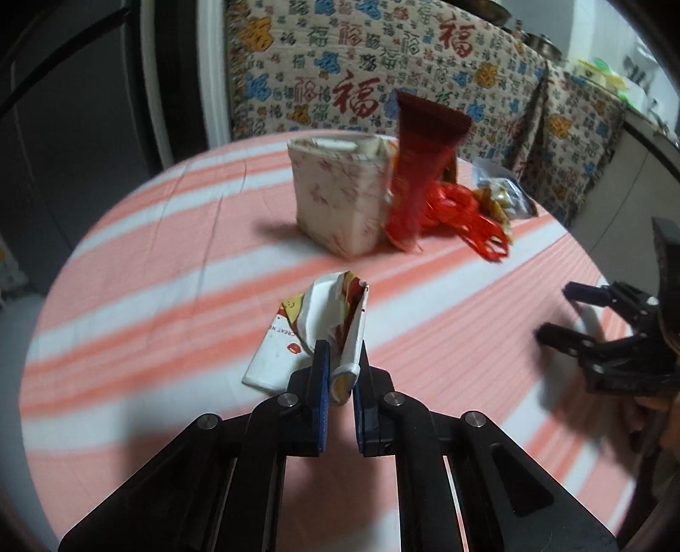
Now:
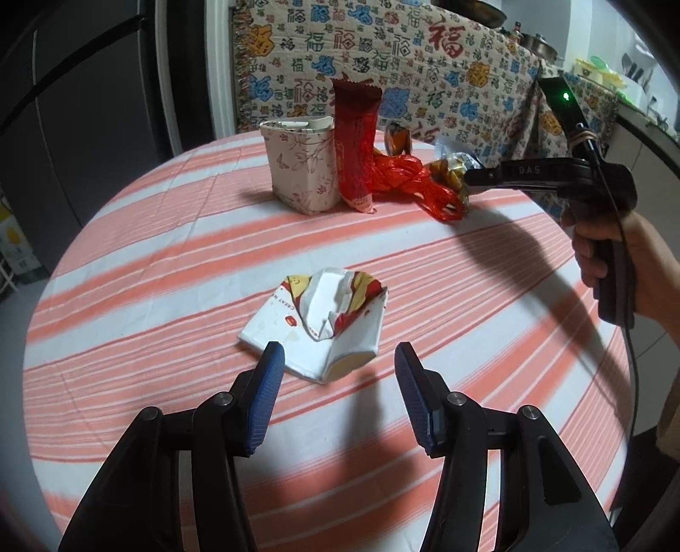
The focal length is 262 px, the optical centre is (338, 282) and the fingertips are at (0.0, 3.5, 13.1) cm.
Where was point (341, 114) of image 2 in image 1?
[412, 143]
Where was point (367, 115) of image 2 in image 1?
[447, 149]
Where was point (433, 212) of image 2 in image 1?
[478, 248]
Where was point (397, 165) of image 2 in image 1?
[447, 196]
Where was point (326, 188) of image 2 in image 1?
[373, 229]
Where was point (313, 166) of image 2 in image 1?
[363, 205]
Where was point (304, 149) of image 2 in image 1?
[354, 184]
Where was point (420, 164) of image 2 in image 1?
[471, 195]
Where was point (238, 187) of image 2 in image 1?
[251, 216]
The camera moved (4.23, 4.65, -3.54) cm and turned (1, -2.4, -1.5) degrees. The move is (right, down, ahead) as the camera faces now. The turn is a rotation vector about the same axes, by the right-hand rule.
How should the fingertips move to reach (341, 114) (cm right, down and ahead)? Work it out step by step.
In image 1: (412, 143)
Lens distortion: too large to triangulate
Depth ≈ 15.8 cm
Right of the camera ≈ 0.2 cm
Down from the camera ≈ -11.9 cm
From the fingertips = (right, down, depth) − fingertips = (0.2, -11.9, 15.8) − (0.0, 3.5, 13.1) = (0.2, -15.4, 2.7) cm
Would closing now pinch that exact spot? no
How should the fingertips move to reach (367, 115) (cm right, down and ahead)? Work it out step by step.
In image 1: (447, 149)
Lens distortion: too large to triangulate
Depth ≈ 15.0 cm
Right of the camera ≈ 2.0 cm
Down from the camera ≈ -11.2 cm
From the fingertips = (right, down, depth) − fingertips = (2.0, -11.2, 15.0) − (0.0, 3.5, 13.1) = (2.0, -14.7, 1.9) cm
Would closing now pinch that exact spot? no
